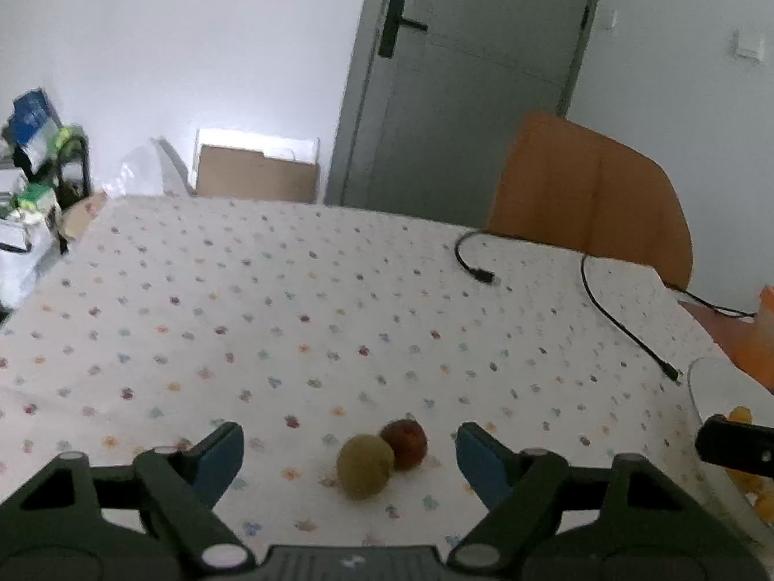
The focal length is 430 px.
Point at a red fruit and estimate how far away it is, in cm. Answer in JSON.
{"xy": [406, 438], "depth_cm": 19.7}
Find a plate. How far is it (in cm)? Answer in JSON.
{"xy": [719, 386], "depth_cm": 27.8}
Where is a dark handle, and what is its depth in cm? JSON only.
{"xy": [396, 6], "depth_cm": 118.7}
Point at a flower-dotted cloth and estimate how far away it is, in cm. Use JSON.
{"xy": [309, 325], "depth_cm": 27.7}
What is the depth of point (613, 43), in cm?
110.8
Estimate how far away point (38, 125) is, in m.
1.122
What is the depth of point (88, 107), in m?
1.269
